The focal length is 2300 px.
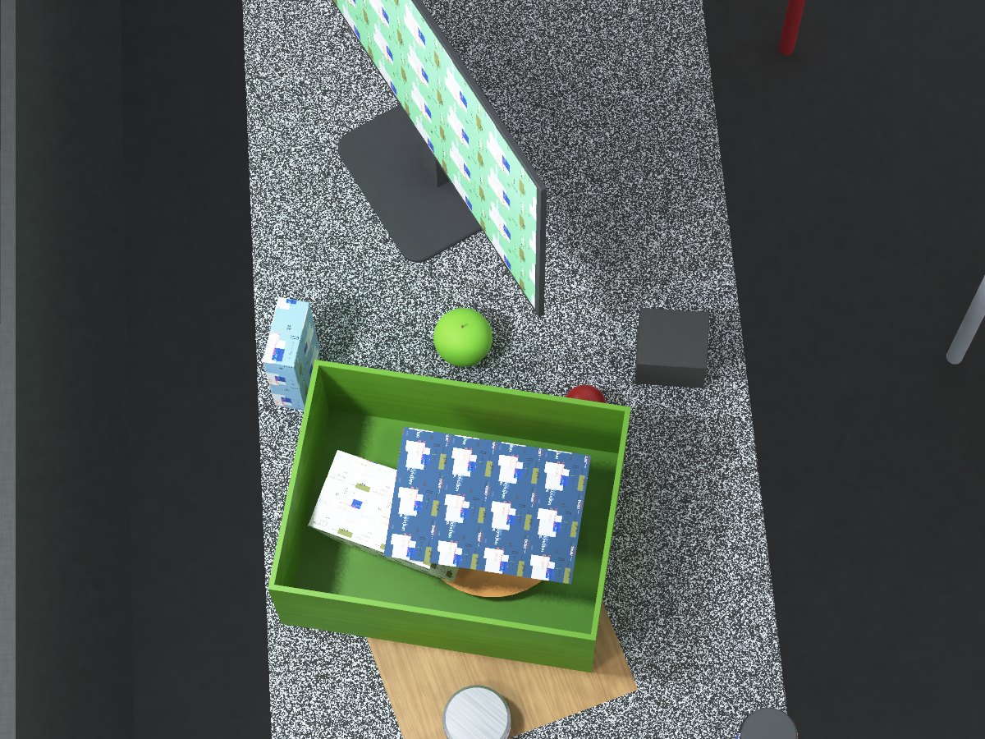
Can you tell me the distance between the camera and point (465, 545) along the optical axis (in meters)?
2.817

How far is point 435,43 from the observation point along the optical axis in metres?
2.663

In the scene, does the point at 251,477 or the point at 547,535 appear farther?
the point at 251,477

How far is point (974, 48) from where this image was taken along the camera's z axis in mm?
4138

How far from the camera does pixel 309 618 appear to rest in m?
2.880

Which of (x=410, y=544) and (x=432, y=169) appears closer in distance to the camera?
(x=410, y=544)

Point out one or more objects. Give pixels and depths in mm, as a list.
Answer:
- monitor (442, 149): 2931 mm

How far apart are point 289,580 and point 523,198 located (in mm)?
597

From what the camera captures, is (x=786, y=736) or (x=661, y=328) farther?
(x=661, y=328)

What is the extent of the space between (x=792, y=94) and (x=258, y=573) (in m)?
1.281

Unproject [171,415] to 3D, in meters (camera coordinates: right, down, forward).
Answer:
(-0.548, 0.079, 3.911)

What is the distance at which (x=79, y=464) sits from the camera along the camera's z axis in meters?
3.379

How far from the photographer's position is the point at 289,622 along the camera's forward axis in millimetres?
2919

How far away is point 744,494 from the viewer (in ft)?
9.791

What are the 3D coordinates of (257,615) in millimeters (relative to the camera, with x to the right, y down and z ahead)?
(-388, 406, 3786)

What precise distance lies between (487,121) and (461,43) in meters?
0.624

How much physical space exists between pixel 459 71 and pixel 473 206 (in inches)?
13.23

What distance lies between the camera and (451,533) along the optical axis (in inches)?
110.88
